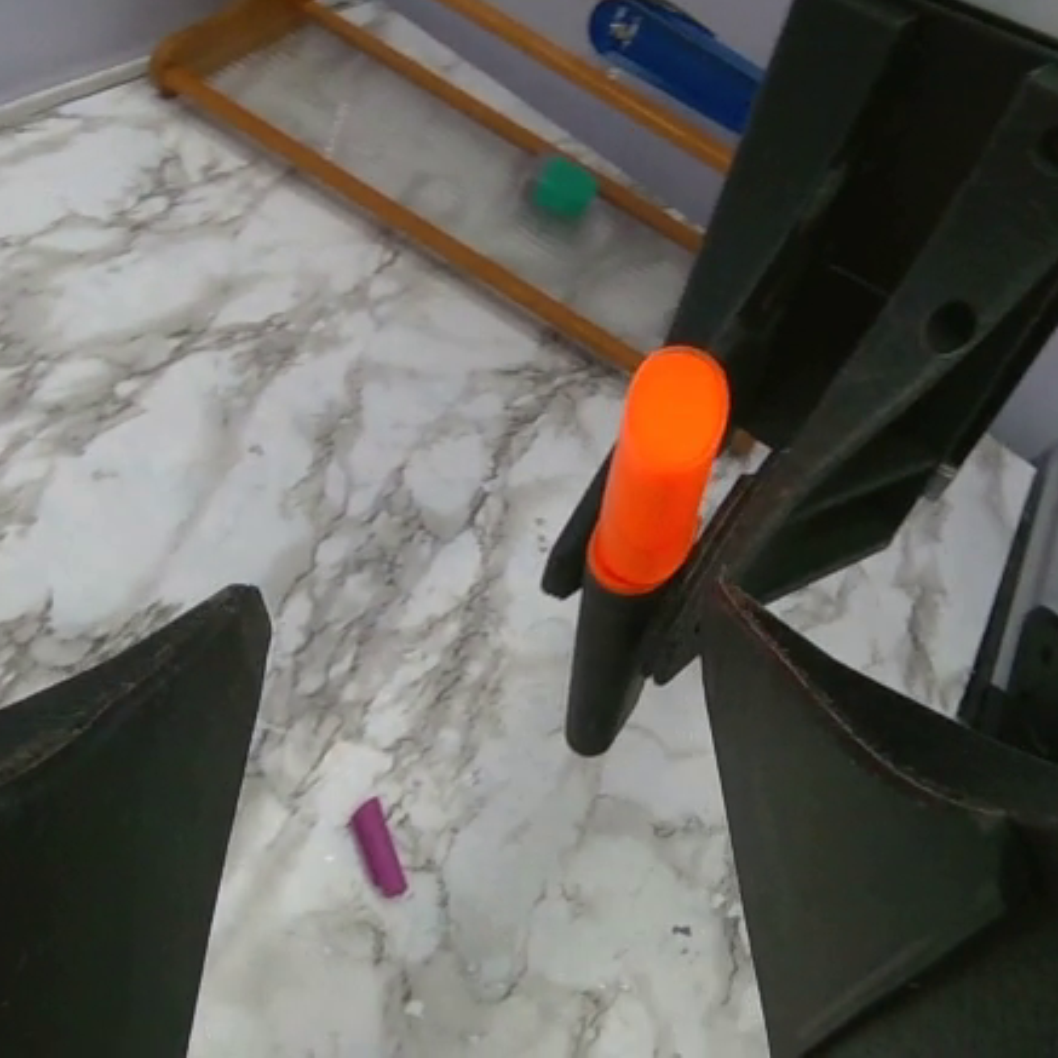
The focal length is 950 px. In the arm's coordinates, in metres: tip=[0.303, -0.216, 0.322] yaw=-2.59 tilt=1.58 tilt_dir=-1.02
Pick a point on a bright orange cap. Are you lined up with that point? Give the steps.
Bright orange cap: at (676, 403)
Spot straight below the gripper: (267, 1018)
Offset right in the picture ~ 0.021 m
Offset up in the picture ~ 0.022 m
Picture right, in the arm's axes = (cos(yaw), sin(yaw)) = (cos(-2.59), sin(-2.59)) = (-0.852, -0.524)
Picture up, in the arm's axes = (-sin(yaw), cos(yaw)) = (0.524, -0.852)
Move = offset right * picture right + offset up * picture up = 0.021 * (-0.852, -0.524) + 0.022 * (0.524, -0.852) = (-0.006, -0.030) m
New position = tip + move = (0.303, -0.216) + (-0.006, -0.030) = (0.297, -0.246) m
Distance to move = sqrt((-0.006)**2 + (-0.030)**2) = 0.031 m
Lined up (within 0.02 m)? 0.031 >= 0.02, so no
